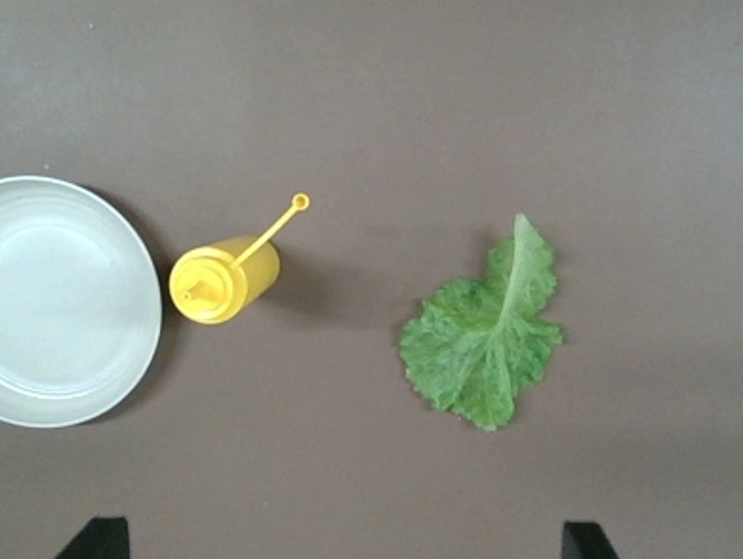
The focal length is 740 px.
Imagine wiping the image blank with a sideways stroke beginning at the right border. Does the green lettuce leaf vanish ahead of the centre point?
yes
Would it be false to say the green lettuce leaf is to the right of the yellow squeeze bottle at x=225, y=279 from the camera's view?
no
